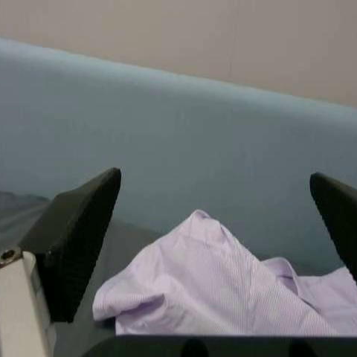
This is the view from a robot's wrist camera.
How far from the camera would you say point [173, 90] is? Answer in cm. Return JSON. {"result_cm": 46.2}
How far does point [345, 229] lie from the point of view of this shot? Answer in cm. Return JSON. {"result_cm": 9.6}
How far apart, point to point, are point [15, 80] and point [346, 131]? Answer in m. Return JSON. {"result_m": 0.638}
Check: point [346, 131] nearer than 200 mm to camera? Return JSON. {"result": false}
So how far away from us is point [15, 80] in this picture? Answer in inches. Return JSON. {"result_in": 19.9}
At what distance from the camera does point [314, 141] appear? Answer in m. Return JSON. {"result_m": 0.424}
